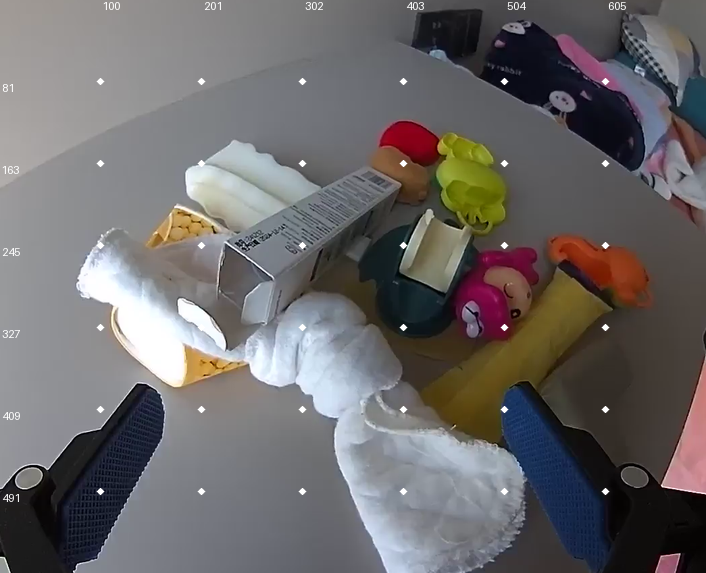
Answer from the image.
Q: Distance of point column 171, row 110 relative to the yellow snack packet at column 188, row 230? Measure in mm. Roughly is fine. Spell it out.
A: Two hundred three millimetres.
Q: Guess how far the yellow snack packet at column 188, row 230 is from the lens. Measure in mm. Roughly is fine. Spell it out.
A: Two hundred seventeen millimetres.
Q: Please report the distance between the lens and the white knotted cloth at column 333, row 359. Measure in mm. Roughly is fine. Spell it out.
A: One hundred sixty-four millimetres.
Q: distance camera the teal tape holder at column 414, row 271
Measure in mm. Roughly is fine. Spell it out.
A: Two hundred thirteen millimetres.
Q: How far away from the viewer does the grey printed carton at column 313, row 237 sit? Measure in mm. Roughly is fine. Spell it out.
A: One hundred eighty-four millimetres.
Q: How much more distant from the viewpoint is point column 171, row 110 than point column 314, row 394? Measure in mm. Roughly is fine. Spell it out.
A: One hundred seventy-five millimetres.
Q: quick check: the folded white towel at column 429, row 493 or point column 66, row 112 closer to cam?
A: The folded white towel at column 429, row 493.
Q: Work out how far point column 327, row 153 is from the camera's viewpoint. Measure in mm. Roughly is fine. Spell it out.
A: Three hundred fifteen millimetres.
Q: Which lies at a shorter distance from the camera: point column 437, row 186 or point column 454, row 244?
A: Point column 454, row 244.
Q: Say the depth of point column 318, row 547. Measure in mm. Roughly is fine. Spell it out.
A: One hundred fifty-four millimetres.
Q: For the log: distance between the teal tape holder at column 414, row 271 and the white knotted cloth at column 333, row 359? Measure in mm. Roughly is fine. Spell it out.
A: Seventy-three millimetres.
